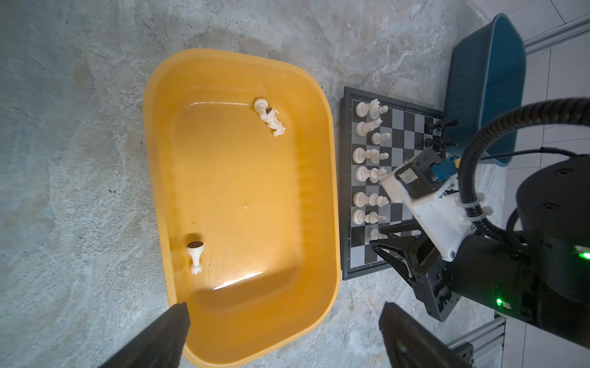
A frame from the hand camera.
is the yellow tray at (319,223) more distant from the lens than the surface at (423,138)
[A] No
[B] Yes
[A]

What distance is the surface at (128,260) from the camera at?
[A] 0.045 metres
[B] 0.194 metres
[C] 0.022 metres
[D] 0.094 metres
[B]

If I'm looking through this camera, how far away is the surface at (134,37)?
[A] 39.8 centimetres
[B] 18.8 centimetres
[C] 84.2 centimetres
[B]

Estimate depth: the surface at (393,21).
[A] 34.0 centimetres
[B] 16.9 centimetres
[A]

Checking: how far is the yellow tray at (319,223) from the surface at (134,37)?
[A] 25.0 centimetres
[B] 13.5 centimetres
[A]

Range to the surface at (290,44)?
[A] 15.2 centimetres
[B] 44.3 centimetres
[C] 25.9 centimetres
[C]

